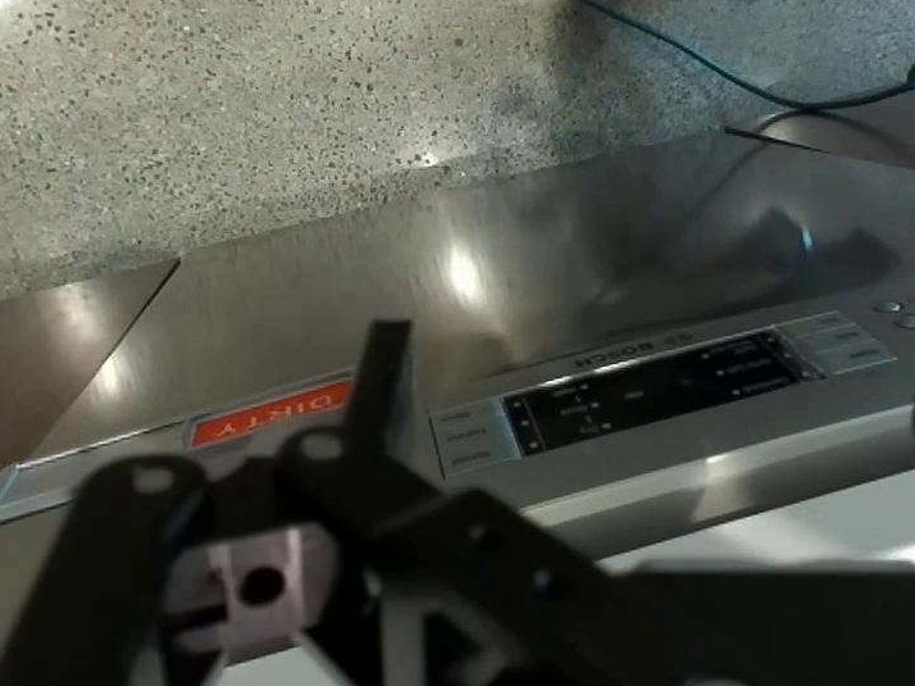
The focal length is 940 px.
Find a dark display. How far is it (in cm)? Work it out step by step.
Location: (618, 399)
Opposite edges: (512, 427), (793, 354)
Size in pixels = sqrt((793 - 512)^2 + (427 - 354)^2) = 290 px
Actual size: about 11.7 cm
Distance from the camera = focal length * actual size / size in pixels = 940 * 11.7 / 290 = 37.9 cm
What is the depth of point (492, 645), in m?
0.083
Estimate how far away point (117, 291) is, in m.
0.861
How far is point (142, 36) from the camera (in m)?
1.006
